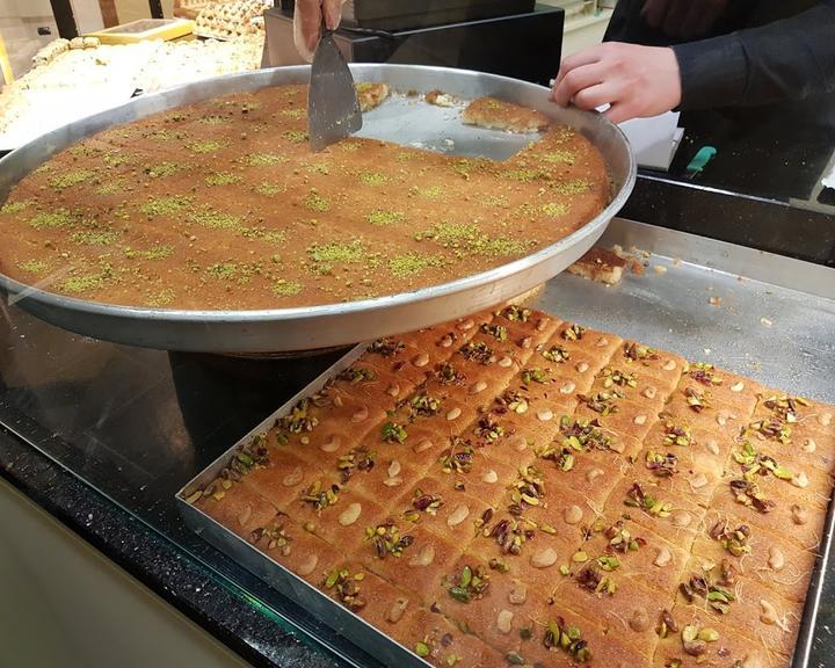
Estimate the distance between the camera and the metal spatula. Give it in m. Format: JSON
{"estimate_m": 1.106}
